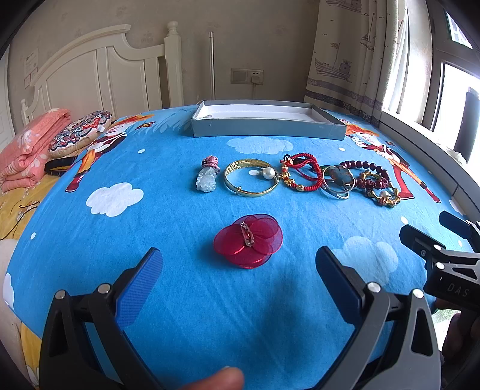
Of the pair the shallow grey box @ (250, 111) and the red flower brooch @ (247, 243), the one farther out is the shallow grey box.
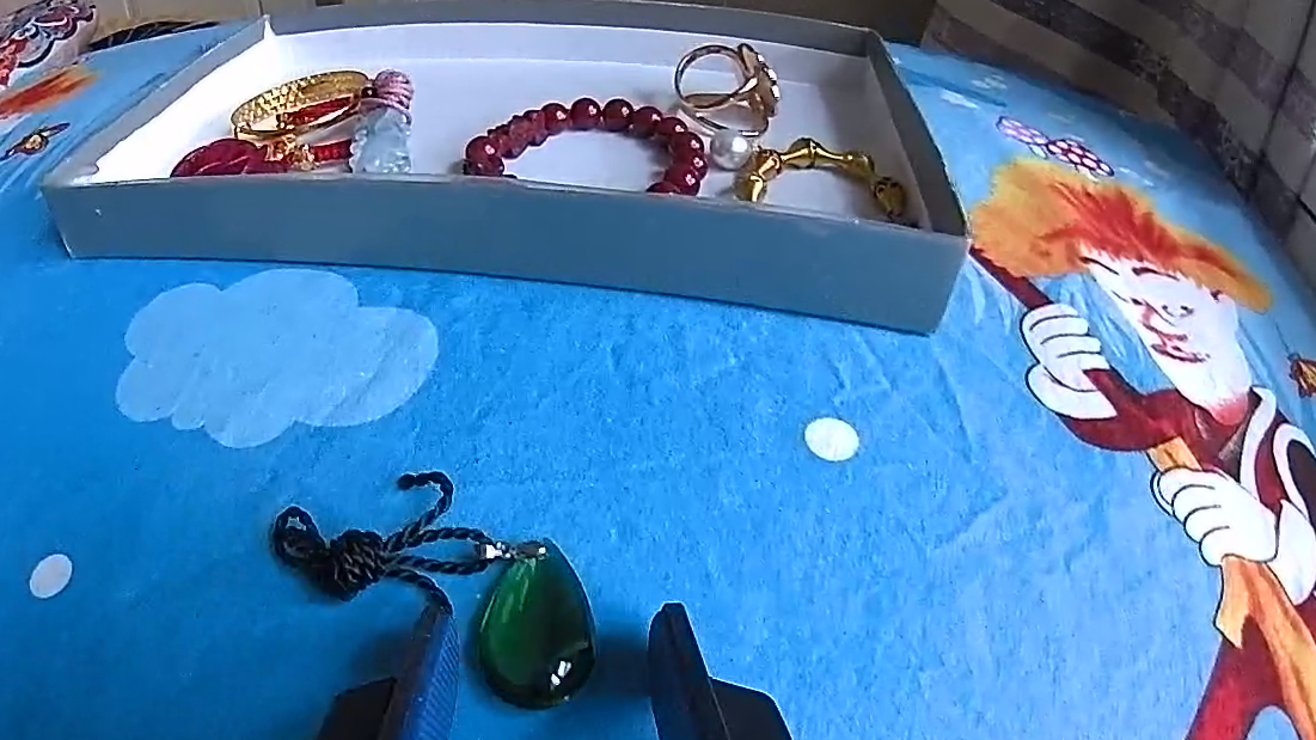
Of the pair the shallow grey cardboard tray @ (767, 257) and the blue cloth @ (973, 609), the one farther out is the shallow grey cardboard tray.
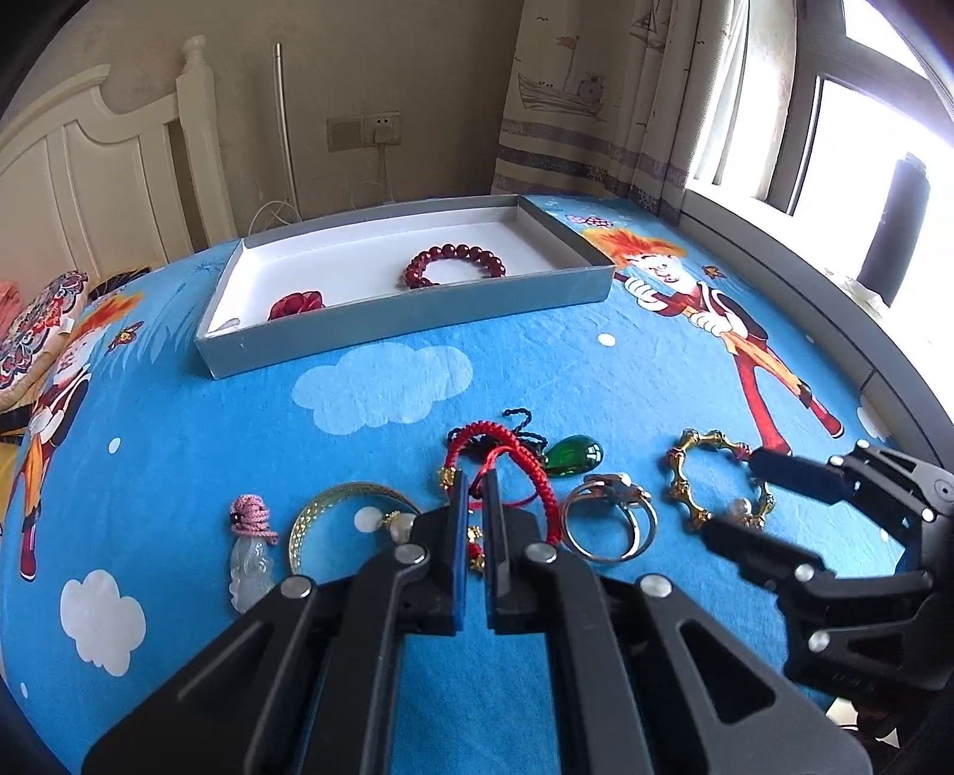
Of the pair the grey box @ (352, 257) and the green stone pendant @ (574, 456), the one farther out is the grey box.
